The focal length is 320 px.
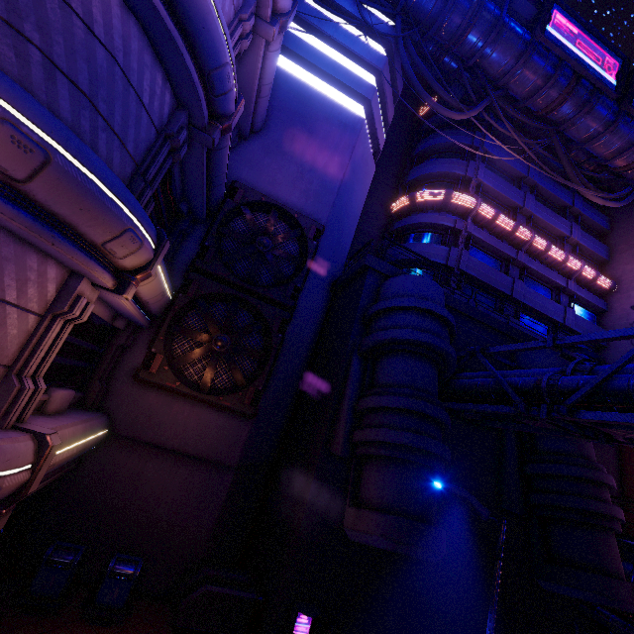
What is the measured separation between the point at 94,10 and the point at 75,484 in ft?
39.3

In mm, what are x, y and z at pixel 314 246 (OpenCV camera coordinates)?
(-104, -2969, 13289)

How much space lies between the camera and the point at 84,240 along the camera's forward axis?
5.66 meters

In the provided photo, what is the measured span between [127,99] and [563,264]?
92.9 feet

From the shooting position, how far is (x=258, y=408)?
11.4 metres

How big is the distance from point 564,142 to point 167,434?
32931mm

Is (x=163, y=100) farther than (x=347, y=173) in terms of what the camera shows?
No

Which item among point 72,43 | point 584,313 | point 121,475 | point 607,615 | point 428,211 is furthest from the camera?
point 584,313

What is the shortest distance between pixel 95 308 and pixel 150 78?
553cm

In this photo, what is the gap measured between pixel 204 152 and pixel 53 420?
7802 millimetres

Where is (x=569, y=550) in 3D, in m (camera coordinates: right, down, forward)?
(8.00, 7.41, 10.06)

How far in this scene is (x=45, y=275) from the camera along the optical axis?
572 cm

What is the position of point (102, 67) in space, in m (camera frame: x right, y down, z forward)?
(-3.87, -4.50, 5.72)

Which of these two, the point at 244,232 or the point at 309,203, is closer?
the point at 244,232

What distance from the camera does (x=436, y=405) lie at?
9.15 metres

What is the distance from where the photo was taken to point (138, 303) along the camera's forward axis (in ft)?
30.6

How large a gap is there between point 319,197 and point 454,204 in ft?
38.7

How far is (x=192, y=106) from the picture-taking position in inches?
299

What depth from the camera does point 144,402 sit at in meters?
10.9

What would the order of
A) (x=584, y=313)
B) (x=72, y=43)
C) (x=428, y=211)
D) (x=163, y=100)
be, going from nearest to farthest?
(x=72, y=43), (x=163, y=100), (x=428, y=211), (x=584, y=313)

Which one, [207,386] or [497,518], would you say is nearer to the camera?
[207,386]

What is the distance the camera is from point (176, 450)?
36.0 ft

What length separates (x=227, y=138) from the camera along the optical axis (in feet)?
30.8
